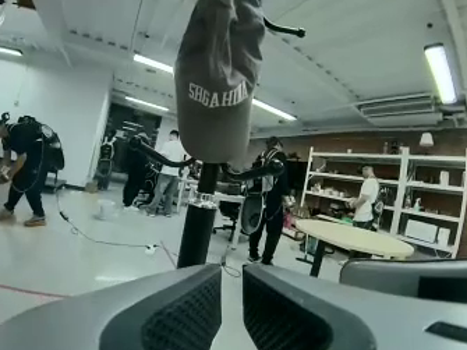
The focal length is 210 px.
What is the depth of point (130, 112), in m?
4.46
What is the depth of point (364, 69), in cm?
243.0
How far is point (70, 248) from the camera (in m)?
1.66
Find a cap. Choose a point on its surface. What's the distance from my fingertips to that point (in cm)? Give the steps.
Where the fingertips would meet: at (239, 263), depth ≈ 11.0 cm
Cap: at (218, 59), depth ≈ 21.9 cm
Forward = object depth - fingertip depth = 21.9 - 11.0 = 10.9 cm
Right of the fingertips ≈ -1.6 cm
Down from the fingertips ≈ -17.6 cm
Total distance = √(forward² + right² + down²) = √(10.9² + (-1.6)² + (-17.6)²) = 20.8 cm
